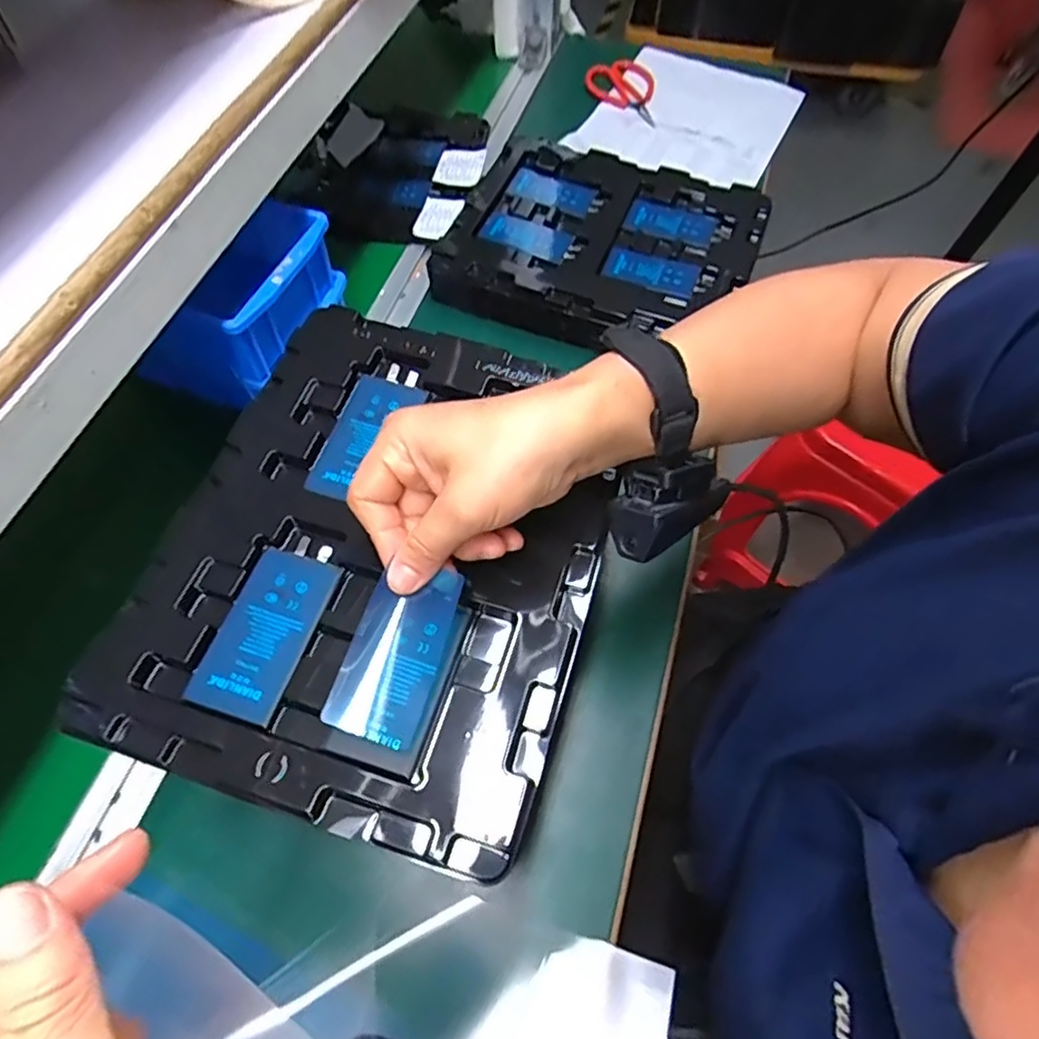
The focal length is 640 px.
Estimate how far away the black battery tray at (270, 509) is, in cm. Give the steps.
Opposite edges: (448, 334), (288, 814)
Real size ≈ 27.4 cm
Size in the image = √((448 − 288)² + (814 − 334)²) = 506 px
Distance = focal length × real size ÷ size in the image = 640 × 27.4 ÷ 506 = 34.7 cm
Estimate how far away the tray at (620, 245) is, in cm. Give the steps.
Opposite edges: (459, 217), (746, 283)
Real size ≈ 29.0 cm
Size in the image = √((746 − 459)² + (283 − 217)²) = 294 px
Distance = focal length × real size ÷ size in the image = 640 × 29.0 ÷ 294 = 63.1 cm
